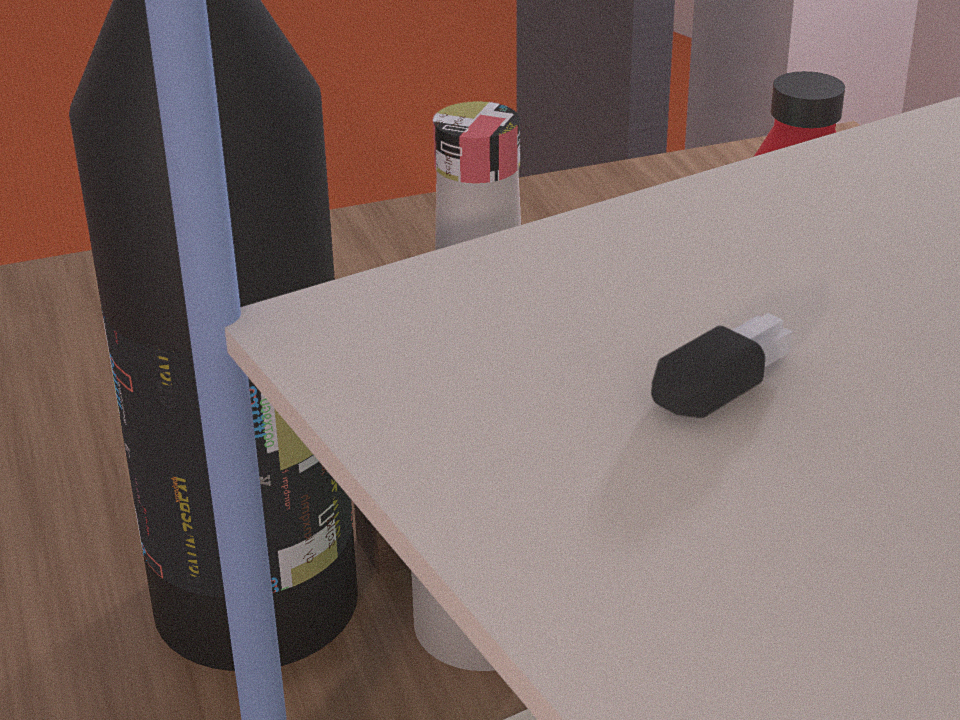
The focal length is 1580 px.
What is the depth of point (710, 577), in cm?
35.5
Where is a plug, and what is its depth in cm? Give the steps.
Pixel: (718, 366)
Edges: (704, 334), (739, 395)
Size in the image = √((739 − 704)² + (395 − 334)²) = 70 px
Actual size ≈ 1.9 cm
Distance from the camera = focal length × actual size ÷ size in the image = 1580 × 1.9 ÷ 70 = 42.9 cm
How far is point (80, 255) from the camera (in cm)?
94.1
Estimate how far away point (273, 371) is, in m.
0.428
